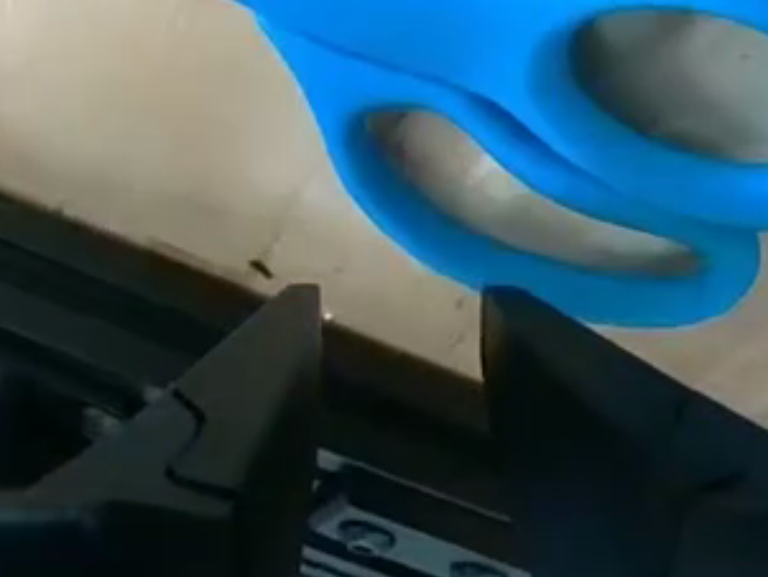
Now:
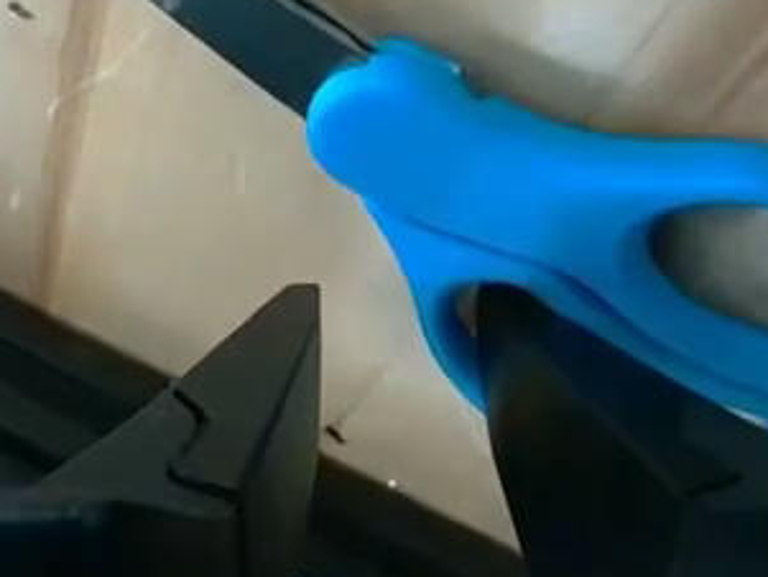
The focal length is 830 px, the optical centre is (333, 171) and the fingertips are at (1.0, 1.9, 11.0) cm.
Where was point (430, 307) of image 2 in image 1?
[339, 137]
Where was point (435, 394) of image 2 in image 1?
[354, 222]
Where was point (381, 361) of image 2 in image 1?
[292, 186]
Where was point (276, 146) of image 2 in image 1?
out of view
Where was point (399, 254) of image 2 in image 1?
[299, 76]
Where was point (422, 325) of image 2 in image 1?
[332, 158]
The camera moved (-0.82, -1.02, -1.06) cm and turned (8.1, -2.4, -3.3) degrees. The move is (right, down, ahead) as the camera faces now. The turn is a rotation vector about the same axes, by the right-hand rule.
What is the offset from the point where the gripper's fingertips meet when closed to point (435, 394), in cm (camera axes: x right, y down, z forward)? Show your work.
Match in image 1: (354, 222)
Lens distortion: small
With the camera's turn undone = (354, 222) rotated by (-8.1, 2.4, 3.3) degrees = (383, 344)
Shift in x = 383 - 435 = -52 px
Pixels from centre = 383 - 333 = 50 px
Depth = (focal length · move right - pixels from centre · move ahead) / shift = (830 · (-0.82) - 50 · (-1.06)) / (-52) = (-680.6 - (-53)) / (-52) = -627.6 / (-52) = 12.1 cm
Right of the camera = (x - centre x) · depth / focal length = (435 - 333) · 12.1 / 830 = 1.5 cm
Down from the camera = (y - centre y) · depth / focal length = (394 - 171) · 12.1 / 830 = 3.3 cm
Offset = (right, down, depth) - fingertips = (1.5, 3.3, 12.1) - (1.0, 1.9, 11.0) = (0.5, 1.4, 1.1) cm
If I closed now, would that point be between the fingertips? maybe
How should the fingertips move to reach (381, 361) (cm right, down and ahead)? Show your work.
Match in image 1: (292, 186)
Lens distortion: small
With the camera's turn undone = (292, 186) rotated by (-8.1, 2.4, 3.3) degrees = (322, 303)
Shift in x = 322 - 381 = -59 px
Pixels from centre = 322 - 333 = -11 px
Depth = (focal length · move right - pixels from centre · move ahead) / shift = (830 · (-0.82) - (-11) · (-1.06)) / (-59) = (-680.6 - 11.66) / (-59) = -692.26 / (-59) = 11.7 cm
Right of the camera = (x - centre x) · depth / focal length = (381 - 333) · 11.7 / 830 = 0.7 cm
Down from the camera = (y - centre y) · depth / focal length = (361 - 171) · 11.7 / 830 = 2.7 cm
Offset = (right, down, depth) - fingertips = (0.7, 2.7, 11.7) - (1.0, 1.9, 11.0) = (-0.3, 0.8, 0.7) cm
If I closed now, would that point be between the fingertips? yes
